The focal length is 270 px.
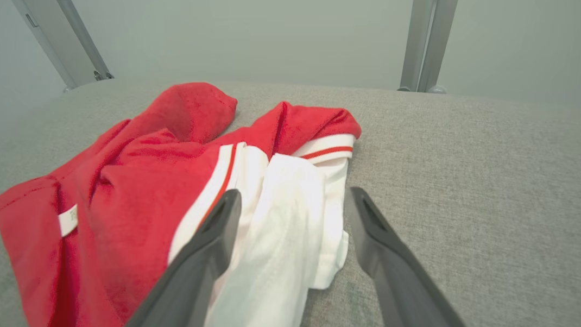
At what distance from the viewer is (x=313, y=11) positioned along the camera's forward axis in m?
0.576

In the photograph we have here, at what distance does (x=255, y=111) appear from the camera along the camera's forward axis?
30.9cm

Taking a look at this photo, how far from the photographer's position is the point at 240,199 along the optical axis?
104 mm

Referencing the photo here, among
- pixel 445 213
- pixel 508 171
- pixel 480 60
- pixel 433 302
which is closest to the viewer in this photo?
pixel 433 302

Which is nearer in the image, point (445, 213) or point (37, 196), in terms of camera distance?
point (445, 213)

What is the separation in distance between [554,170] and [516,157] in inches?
1.00

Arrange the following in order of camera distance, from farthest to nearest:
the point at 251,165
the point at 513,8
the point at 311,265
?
1. the point at 513,8
2. the point at 251,165
3. the point at 311,265

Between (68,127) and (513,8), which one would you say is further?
(513,8)

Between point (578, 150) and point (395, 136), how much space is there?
0.146m

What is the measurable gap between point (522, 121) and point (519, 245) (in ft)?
0.529

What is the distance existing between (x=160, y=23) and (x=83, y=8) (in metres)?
0.306

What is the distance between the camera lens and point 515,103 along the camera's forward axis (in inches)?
11.64

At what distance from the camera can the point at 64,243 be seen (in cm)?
17.9

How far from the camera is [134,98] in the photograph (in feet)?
1.271

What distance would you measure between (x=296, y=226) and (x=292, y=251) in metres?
0.012

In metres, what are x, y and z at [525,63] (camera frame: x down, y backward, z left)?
(-0.185, -0.498, -0.436)

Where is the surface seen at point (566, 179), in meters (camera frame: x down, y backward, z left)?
(0.011, -0.191, -0.201)

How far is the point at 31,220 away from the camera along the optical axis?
7.71 inches

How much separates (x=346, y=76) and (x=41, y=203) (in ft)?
1.948

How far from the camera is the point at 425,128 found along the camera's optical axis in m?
0.255

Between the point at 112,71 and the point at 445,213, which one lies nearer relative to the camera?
the point at 445,213

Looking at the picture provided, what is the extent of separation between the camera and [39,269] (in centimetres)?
16.3

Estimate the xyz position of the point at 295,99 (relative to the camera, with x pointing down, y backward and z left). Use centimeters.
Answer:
(-7.8, -33.1, -0.6)
